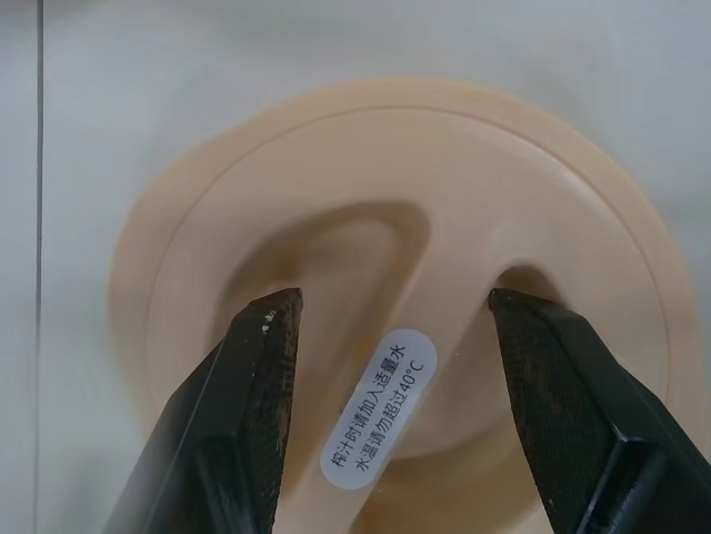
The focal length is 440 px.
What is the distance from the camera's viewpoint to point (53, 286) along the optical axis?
14.3cm

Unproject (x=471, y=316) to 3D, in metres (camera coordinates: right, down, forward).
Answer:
(0.024, 0.010, 0.091)

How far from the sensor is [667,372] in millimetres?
96

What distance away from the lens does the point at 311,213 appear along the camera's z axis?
0.315 ft

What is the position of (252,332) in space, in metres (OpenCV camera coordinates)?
(-0.018, 0.011, 0.076)

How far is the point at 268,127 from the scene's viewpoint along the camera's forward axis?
0.320 ft

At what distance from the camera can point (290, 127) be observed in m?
0.096

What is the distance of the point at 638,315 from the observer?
94 mm

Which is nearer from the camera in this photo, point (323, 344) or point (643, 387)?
point (643, 387)

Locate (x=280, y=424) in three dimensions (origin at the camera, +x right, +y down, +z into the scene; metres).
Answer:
(-0.014, 0.029, 0.082)

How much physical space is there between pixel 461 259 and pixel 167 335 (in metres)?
0.067

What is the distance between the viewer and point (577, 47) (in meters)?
0.094

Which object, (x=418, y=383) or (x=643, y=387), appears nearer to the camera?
(x=643, y=387)

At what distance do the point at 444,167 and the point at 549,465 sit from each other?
0.060 metres

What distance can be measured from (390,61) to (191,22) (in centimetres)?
5.5

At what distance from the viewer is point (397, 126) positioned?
9.4 centimetres

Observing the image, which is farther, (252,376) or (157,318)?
(157,318)

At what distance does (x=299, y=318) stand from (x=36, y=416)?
0.422 feet

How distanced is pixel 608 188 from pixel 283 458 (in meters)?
0.089

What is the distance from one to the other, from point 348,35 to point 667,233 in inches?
3.26

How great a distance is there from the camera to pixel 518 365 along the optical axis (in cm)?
8.8
